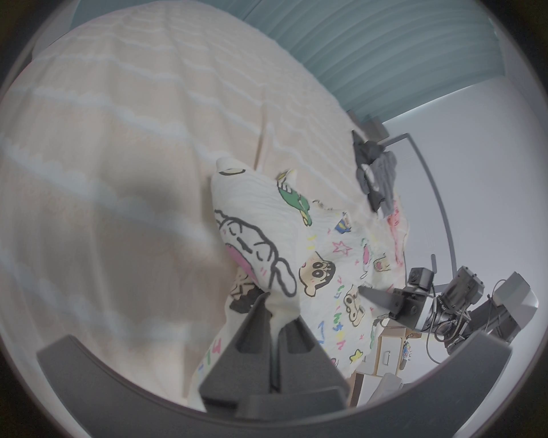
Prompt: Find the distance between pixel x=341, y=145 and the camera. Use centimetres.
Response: ~45.7 centimetres

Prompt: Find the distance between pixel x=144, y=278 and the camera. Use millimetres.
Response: ~74 millimetres

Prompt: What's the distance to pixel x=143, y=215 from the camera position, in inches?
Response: ~3.2 inches

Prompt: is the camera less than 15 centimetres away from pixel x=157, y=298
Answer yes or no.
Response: yes

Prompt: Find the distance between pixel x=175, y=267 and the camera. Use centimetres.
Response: ~9.0 centimetres

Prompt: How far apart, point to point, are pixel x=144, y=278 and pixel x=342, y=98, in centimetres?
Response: ~178.8 centimetres

